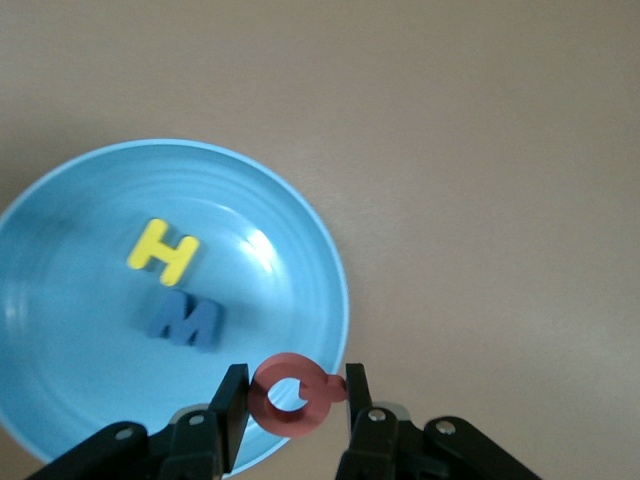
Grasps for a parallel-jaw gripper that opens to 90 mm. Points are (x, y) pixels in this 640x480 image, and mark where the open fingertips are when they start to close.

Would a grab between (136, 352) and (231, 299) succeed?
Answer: No

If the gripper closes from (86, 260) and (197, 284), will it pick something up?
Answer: No

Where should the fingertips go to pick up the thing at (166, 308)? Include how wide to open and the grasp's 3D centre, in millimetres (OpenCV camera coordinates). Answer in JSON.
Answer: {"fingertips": [[154, 366], [220, 274]], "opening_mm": 66, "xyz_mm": [-80, 47, 230]}

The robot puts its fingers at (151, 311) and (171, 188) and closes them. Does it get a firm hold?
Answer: No

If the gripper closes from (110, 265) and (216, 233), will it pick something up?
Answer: Yes

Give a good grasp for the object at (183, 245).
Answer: [[123, 229], [206, 271]]

